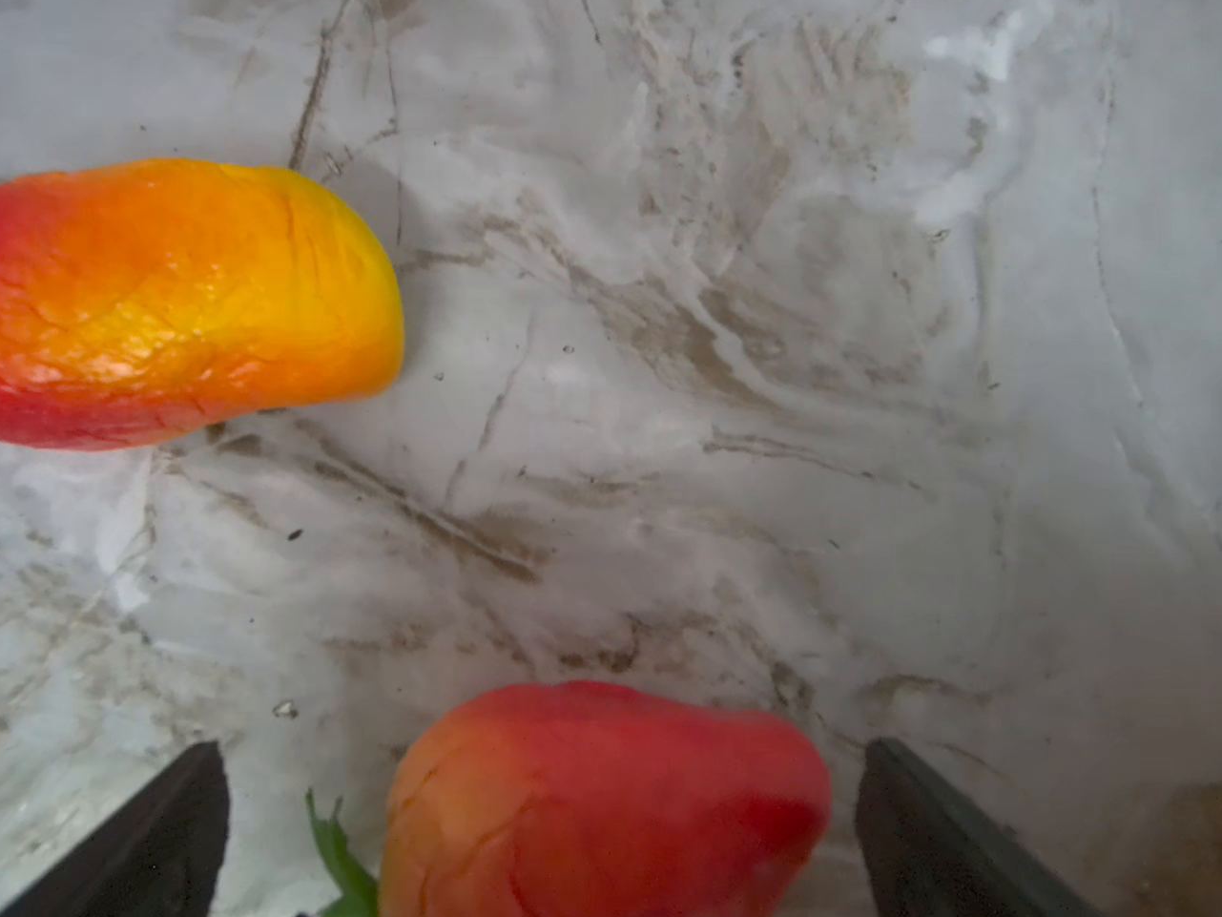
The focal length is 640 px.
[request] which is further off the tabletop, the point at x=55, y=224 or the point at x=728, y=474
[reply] the point at x=55, y=224
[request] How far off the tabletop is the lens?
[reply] approx. 0.138 meters
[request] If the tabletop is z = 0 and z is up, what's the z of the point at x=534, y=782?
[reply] approx. 0.044 meters
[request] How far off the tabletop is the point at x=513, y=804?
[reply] approx. 0.045 meters
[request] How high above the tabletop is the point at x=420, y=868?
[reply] approx. 0.041 meters
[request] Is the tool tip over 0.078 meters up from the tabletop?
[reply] no
